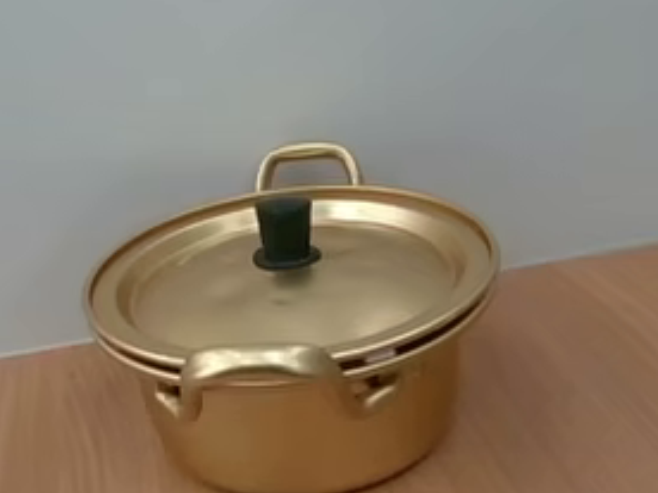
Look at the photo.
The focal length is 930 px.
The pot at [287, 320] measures 161 mm across.
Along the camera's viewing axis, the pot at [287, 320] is 342 mm out.
